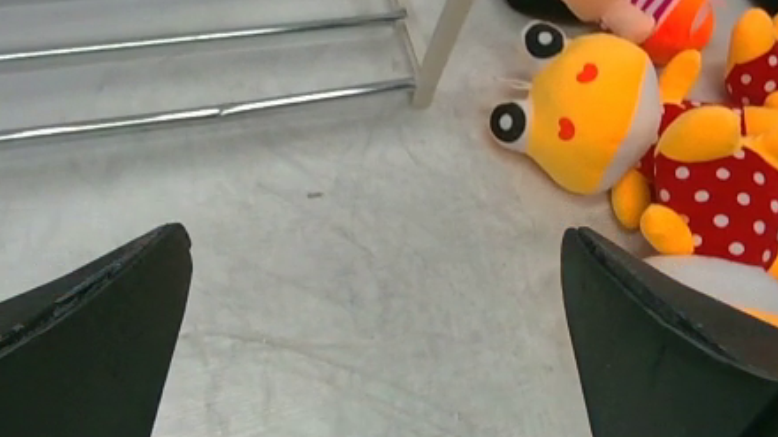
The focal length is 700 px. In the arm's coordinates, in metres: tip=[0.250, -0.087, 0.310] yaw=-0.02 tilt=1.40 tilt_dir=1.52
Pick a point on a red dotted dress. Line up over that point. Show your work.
Red dotted dress: at (732, 200)
Spot straight below the gripper: (287, 434)
Gap right in the image ~ 0.255 m
Gap up in the image ~ 0.135 m
Image right, in the arm's axes = (cos(yaw), sin(yaw)) = (cos(-0.02), sin(-0.02)) = (1.000, -0.020)
Image up, in the arm's axes = (-sin(yaw), cos(yaw)) = (0.020, 1.000)
Move = gap right * image right + gap up * image up = 0.255 * (1.000, -0.020) + 0.135 * (0.020, 1.000) = (0.258, 0.130) m
New position = tip + move = (0.250, -0.087) + (0.258, 0.130) = (0.508, 0.043) m
Length of the move = sqrt(0.258**2 + 0.130**2) = 0.289 m
Lined up already (within 0.02 m)? 0.289 >= 0.02, so no
